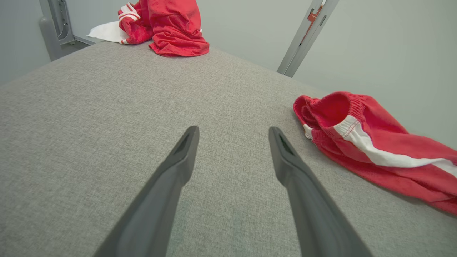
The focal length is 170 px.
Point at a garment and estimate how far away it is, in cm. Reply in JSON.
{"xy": [161, 20], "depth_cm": 31.8}
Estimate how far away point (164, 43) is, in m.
0.308
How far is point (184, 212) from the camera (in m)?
0.144
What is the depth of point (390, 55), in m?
0.608
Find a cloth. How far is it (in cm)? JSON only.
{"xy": [400, 160], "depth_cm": 19.2}
